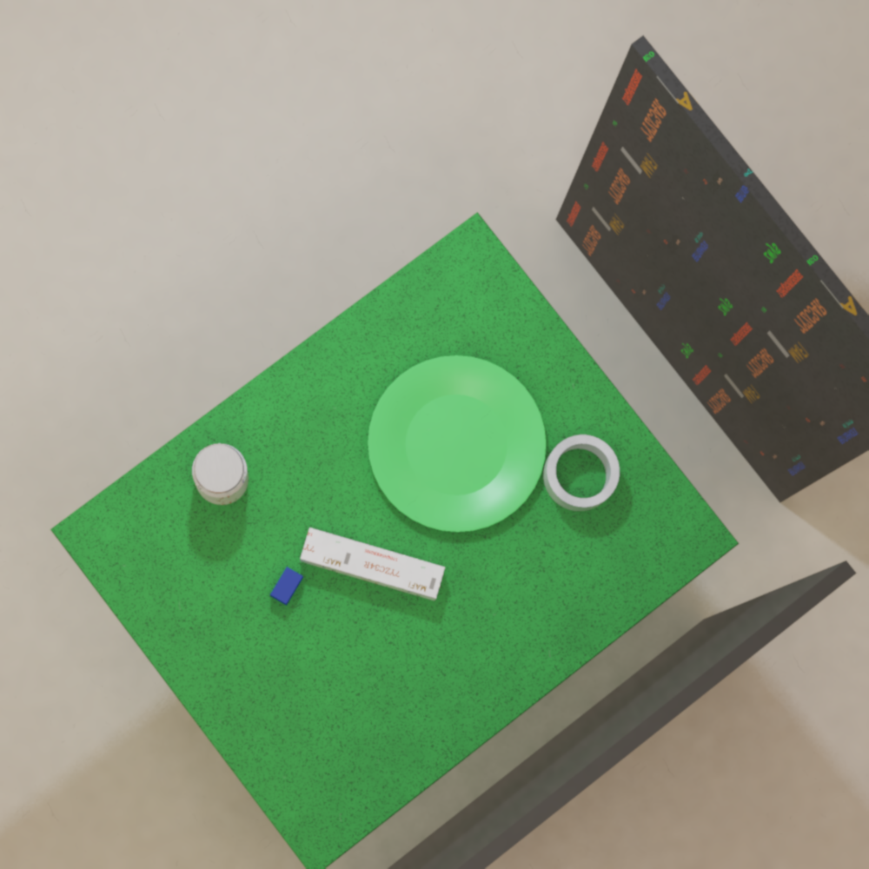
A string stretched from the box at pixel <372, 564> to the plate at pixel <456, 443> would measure 0.2 metres.
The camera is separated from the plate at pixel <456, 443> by 3.1 metres.
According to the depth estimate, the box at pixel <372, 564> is 3.0 metres from the camera.
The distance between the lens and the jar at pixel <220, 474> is 2.9 metres.
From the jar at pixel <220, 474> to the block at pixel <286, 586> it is 0.2 metres.
